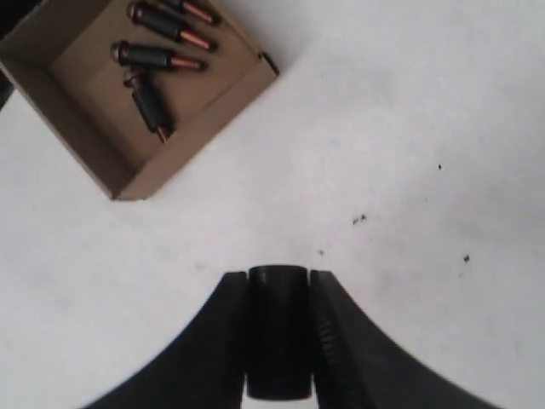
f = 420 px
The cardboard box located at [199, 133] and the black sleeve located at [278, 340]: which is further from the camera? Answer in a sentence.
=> I'd go with the cardboard box.
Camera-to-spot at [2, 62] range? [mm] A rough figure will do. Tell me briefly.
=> Somewhere near 330 mm.
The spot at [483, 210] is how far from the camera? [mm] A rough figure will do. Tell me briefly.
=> Approximately 304 mm.
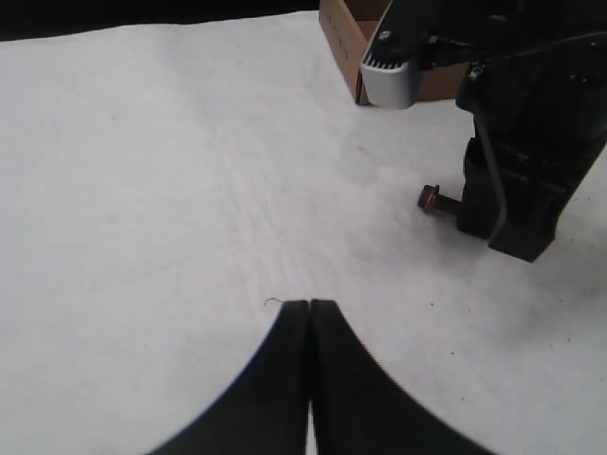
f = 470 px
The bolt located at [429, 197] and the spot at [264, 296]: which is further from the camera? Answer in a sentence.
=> I'd go with the bolt located at [429, 197].
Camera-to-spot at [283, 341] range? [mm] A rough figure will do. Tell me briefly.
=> Somewhere near 93 mm.
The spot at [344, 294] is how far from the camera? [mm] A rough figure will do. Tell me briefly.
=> Approximately 270 mm.
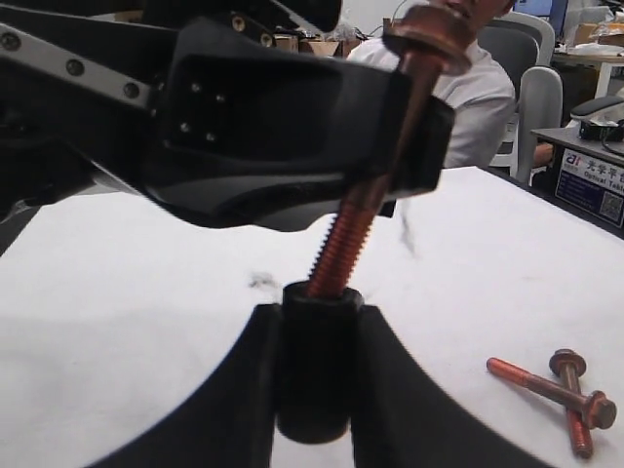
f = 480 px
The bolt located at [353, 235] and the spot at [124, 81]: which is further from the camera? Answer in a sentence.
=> I'd go with the spot at [124, 81].
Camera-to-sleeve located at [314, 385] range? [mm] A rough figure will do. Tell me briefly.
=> Somewhere near 105 mm.
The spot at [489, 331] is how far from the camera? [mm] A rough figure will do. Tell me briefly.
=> Approximately 340 mm.
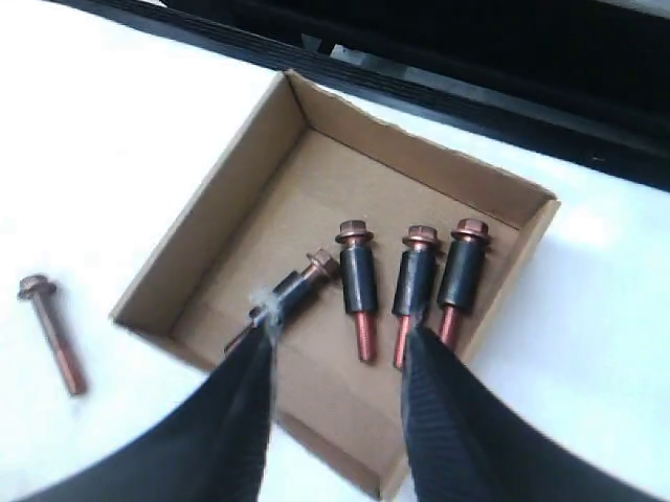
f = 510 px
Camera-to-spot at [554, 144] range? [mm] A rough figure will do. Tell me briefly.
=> Somewhere near 305 mm.
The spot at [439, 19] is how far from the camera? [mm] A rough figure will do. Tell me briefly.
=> Approximately 294 mm.
